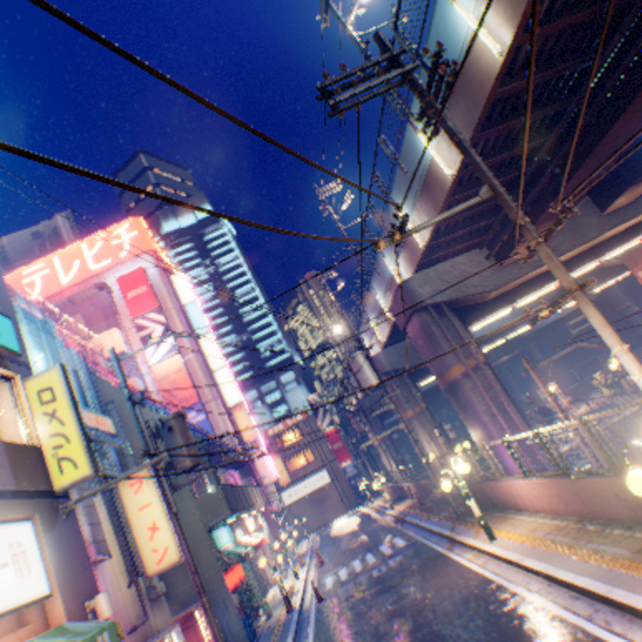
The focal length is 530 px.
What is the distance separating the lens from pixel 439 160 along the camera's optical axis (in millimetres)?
16132

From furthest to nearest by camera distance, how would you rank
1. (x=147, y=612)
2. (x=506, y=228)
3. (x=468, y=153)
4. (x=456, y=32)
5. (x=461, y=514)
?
(x=461, y=514) > (x=506, y=228) > (x=147, y=612) > (x=456, y=32) > (x=468, y=153)

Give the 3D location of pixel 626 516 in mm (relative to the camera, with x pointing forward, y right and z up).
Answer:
(11768, 6166, -3870)

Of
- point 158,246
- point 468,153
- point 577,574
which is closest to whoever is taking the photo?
point 468,153

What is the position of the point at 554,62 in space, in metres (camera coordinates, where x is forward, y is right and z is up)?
(12.98, 5.79, 6.51)

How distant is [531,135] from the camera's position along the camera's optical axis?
53.9ft

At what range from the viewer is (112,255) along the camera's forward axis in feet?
159

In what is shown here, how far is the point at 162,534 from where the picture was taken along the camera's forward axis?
18.2 m

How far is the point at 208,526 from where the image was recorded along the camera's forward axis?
22.1m

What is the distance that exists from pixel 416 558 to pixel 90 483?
39.0 ft

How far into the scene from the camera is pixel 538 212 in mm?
19091

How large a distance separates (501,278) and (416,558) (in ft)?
38.2

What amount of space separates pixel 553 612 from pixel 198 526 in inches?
592

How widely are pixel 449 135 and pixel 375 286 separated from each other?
70.7 feet

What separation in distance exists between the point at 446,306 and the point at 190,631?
15526mm

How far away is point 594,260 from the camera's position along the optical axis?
25.4 m

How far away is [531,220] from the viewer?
19.7 m

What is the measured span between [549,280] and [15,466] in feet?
74.0

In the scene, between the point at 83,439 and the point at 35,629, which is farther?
the point at 83,439

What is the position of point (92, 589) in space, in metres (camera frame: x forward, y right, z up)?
(10.65, -4.45, -5.08)

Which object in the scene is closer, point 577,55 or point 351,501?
point 577,55

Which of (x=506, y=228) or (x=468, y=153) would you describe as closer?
(x=468, y=153)

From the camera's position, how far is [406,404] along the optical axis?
3646cm
